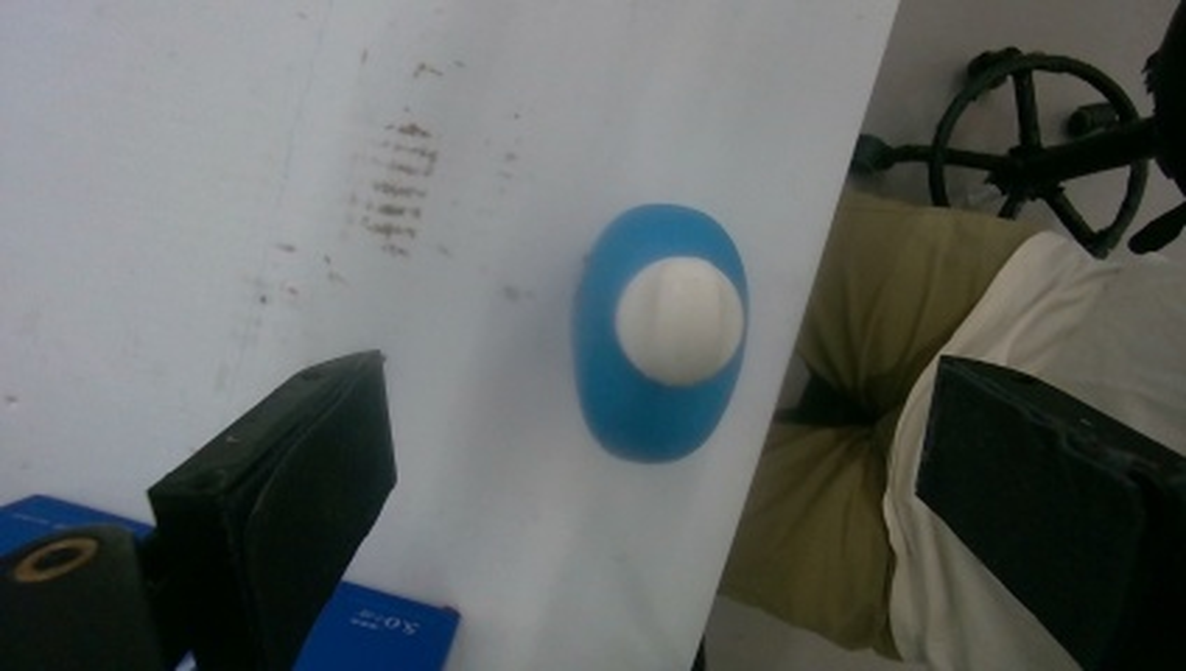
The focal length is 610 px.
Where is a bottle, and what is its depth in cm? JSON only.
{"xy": [661, 334], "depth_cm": 14.9}
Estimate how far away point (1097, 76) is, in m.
0.879
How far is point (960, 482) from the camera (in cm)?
8.7
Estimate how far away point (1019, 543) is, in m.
0.076
